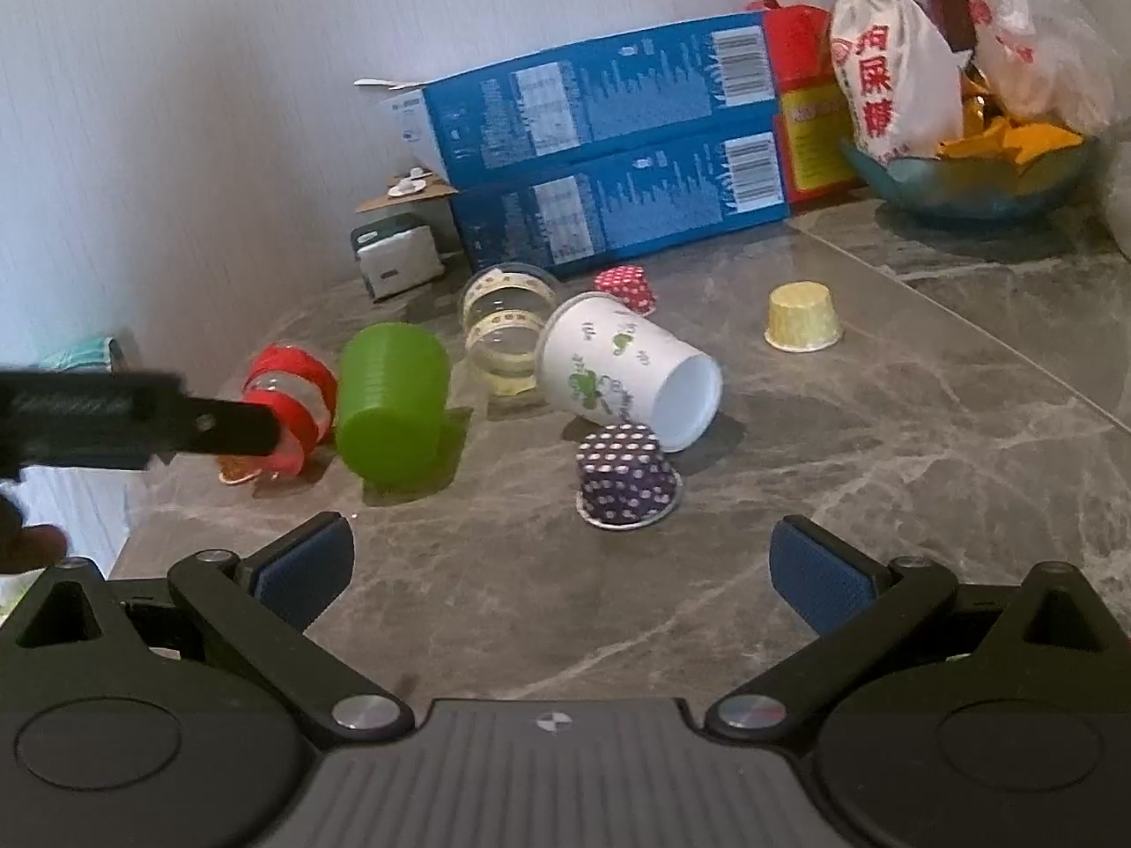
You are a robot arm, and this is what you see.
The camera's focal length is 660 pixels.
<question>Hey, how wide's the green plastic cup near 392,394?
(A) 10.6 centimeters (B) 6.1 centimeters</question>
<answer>(B) 6.1 centimeters</answer>
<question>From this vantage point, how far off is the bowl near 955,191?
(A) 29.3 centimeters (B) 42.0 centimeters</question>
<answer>(B) 42.0 centimeters</answer>
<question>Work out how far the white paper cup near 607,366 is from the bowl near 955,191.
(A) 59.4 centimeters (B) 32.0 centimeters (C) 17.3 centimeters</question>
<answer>(B) 32.0 centimeters</answer>
